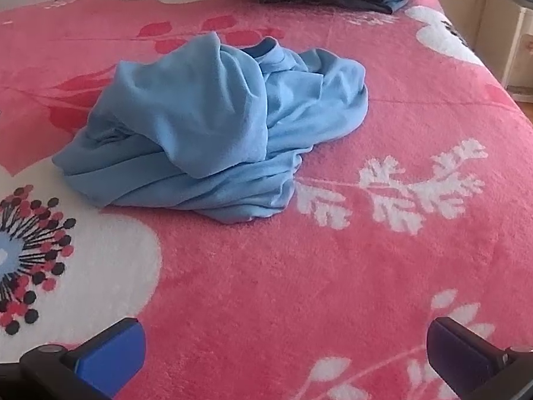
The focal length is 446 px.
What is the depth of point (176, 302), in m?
0.259
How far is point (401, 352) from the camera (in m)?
0.236
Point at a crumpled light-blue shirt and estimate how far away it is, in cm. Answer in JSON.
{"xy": [214, 130], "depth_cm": 27.4}
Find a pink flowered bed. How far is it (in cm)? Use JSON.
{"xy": [410, 260], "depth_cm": 27.8}
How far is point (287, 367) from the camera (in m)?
0.230
